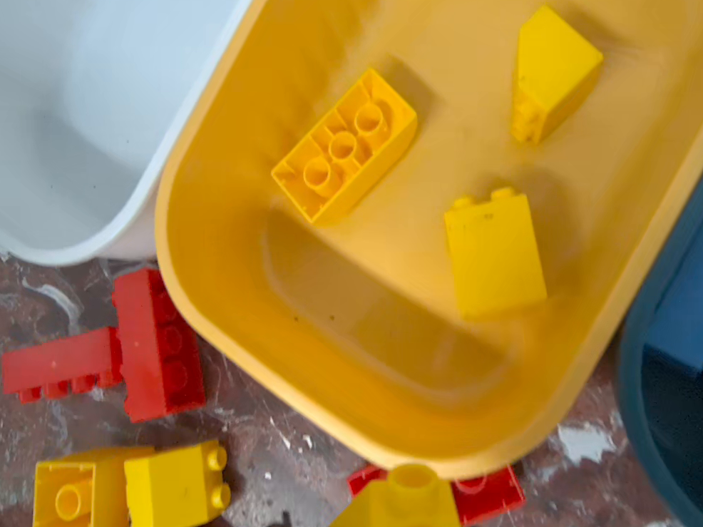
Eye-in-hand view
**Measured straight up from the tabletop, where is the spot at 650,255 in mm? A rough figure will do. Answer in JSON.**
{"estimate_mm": 67}

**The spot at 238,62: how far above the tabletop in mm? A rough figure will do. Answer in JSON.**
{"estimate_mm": 65}

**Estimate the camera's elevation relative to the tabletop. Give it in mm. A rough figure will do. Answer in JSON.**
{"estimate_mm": 222}

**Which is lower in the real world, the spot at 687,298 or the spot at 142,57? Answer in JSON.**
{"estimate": "spot at 142,57"}

